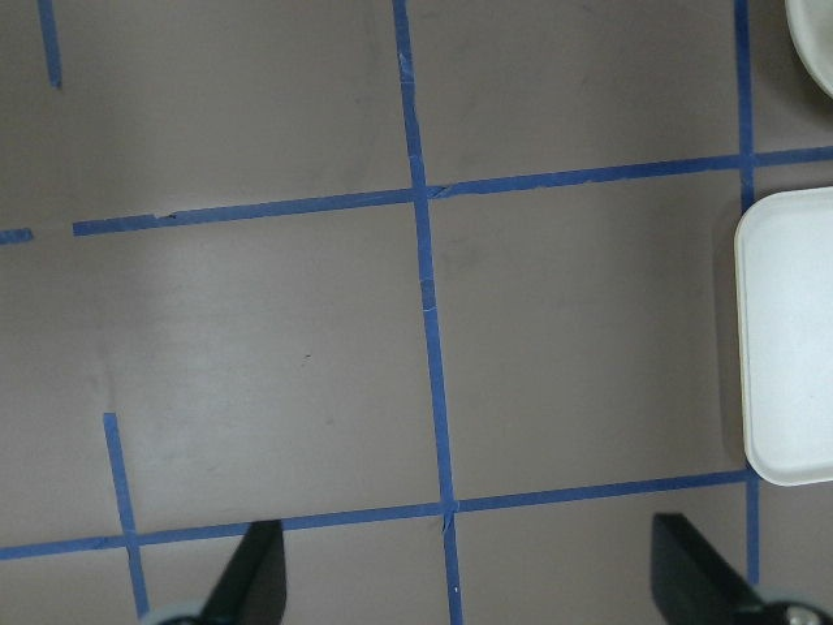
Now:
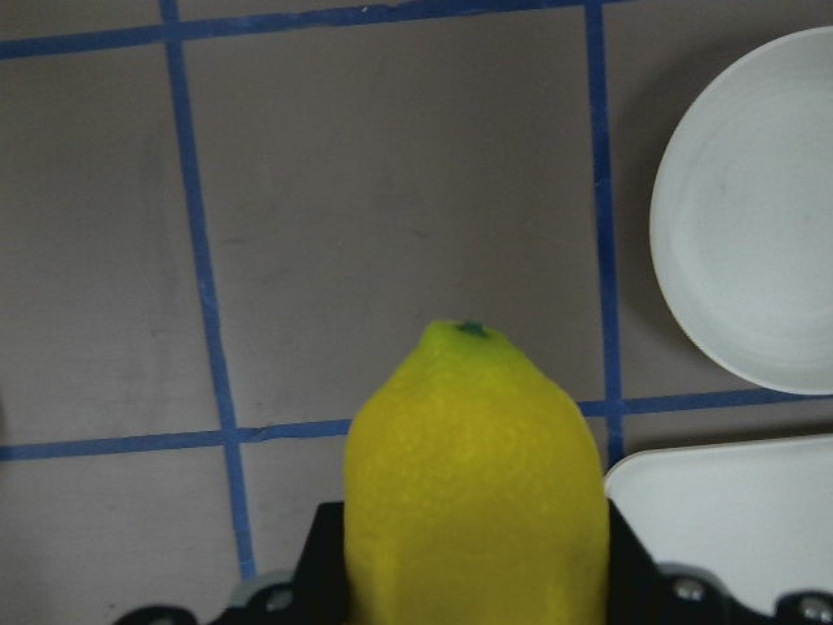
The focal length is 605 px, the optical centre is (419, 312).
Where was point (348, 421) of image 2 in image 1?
[522, 177]
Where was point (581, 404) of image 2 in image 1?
[715, 159]
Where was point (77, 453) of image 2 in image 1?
[287, 211]
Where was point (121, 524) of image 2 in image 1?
[323, 276]
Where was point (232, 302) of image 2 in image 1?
[426, 72]
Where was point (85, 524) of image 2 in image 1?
[290, 276]
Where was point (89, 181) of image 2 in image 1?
out of view
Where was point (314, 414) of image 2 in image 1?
[493, 172]
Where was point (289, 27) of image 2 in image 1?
out of view
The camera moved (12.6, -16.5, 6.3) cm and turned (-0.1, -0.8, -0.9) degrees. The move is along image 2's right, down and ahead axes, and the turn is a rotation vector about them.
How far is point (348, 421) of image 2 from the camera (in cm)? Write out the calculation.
Match in image 1: (522, 177)
Lens distortion: small
Without the rotation = (522, 177) rotated by (0.1, 0.8, 0.9) degrees = (533, 177)
Shift in y = 177 − 421 = -244 px
Pixels from centre = 177 − 312 = -135 px
Depth = (focal length × move down − pixels from centre × move ahead) / shift = (605 × (-16.5) − (-135) × 6.3) / (-244) = (-9982.5 − (-850.5)) / (-244) = -9132 / (-244) = 37.4 cm
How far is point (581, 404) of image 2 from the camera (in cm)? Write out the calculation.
Match in image 1: (715, 159)
Lens distortion: small
Without the rotation = (715, 159) rotated by (0.1, 0.8, 0.9) degrees = (728, 162)
Shift in y = 162 − 404 = -242 px
Pixels from centre = 162 − 312 = -150 px
Depth = (focal length × move down − pixels from centre × move ahead) / shift = (605 × (-16.5) − (-150) × 6.3) / (-242) = (-9982.5 − (-945)) / (-242) = -9037.5 / (-242) = 37.3 cm
